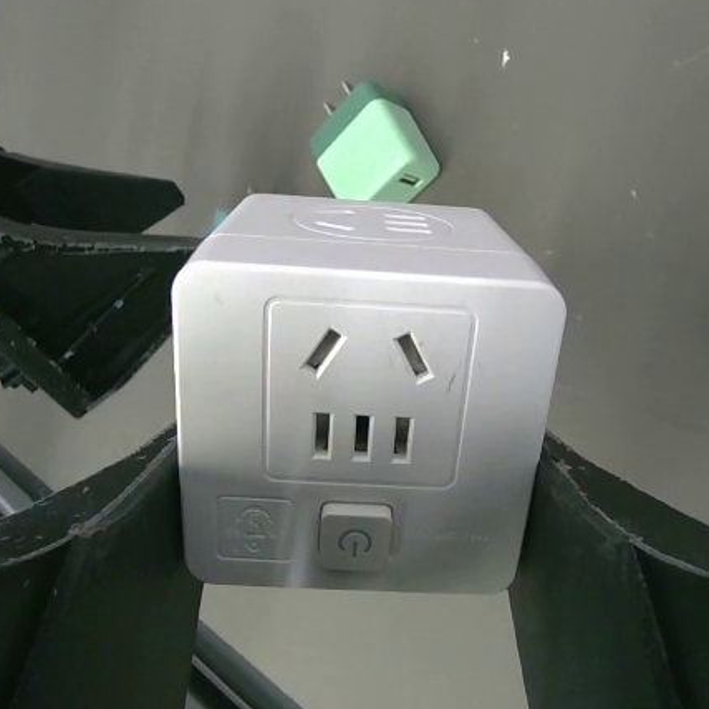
pos of the teal plug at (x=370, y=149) relative to cam, x right, y down, z forward, in meters
(-0.002, -0.073, 0.262)
Tell me the coordinates of the white cube socket in the camera's frame of reference, where the axes are x right, y down, z forward, in meters.
(-0.001, 0.003, 0.095)
